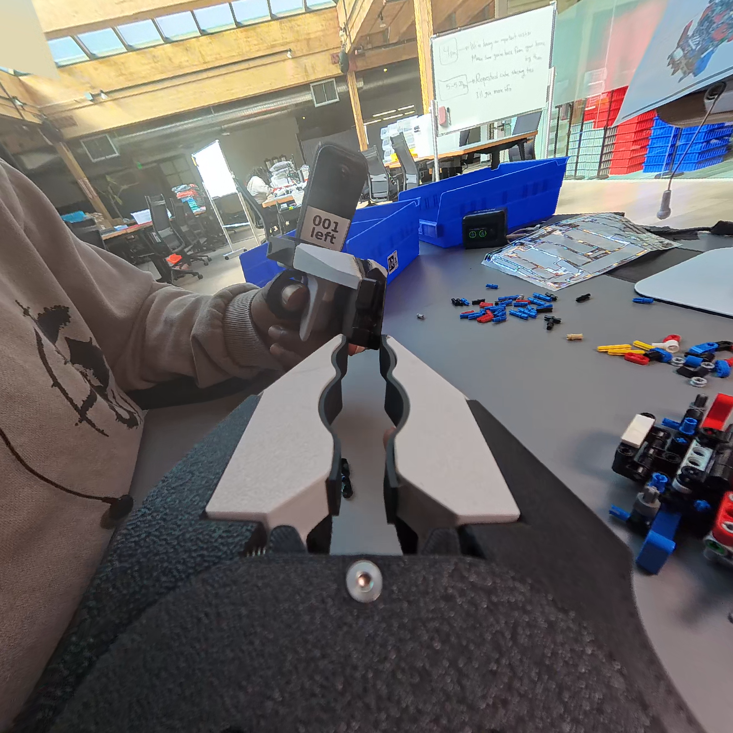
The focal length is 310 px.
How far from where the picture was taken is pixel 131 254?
4204 mm

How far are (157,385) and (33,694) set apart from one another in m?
0.273

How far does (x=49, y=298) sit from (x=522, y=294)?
18.91 inches

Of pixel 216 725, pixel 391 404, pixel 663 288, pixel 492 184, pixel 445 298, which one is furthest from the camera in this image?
pixel 492 184

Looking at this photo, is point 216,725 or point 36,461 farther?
point 36,461

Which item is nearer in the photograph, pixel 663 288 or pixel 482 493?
pixel 482 493

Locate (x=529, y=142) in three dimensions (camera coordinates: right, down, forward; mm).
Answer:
(1689, -2319, 3191)

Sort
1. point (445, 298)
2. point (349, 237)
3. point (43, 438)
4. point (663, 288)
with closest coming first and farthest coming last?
point (43, 438)
point (663, 288)
point (445, 298)
point (349, 237)

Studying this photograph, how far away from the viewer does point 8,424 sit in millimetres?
191

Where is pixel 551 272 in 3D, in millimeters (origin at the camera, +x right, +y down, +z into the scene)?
(249, -126, 413)

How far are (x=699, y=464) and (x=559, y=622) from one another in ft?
0.587

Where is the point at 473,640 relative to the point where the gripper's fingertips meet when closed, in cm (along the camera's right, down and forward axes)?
(1.5, 5.3, -10.9)

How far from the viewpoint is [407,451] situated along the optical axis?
7.7cm

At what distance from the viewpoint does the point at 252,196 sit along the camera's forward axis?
3.045 metres

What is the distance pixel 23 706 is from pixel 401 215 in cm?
60.7

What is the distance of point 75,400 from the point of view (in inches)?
9.67

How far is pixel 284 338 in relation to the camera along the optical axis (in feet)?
0.840

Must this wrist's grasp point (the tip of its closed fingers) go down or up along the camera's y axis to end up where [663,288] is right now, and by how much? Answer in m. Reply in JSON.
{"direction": "up", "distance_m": 0.068}

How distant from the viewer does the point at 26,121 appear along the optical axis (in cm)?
471.5

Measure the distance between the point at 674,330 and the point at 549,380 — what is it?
127mm

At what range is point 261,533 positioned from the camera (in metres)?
0.061

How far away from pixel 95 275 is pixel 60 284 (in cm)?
6.2

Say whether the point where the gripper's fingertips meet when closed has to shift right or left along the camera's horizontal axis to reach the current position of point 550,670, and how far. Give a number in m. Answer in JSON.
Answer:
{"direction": "right", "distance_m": 0.025}

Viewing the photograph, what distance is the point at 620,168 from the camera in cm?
407.3

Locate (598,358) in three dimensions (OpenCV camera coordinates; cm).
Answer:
(19.9, -0.7, 26.3)

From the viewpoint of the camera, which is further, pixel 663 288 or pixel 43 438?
pixel 663 288

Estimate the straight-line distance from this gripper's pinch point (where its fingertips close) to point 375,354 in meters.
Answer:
0.199
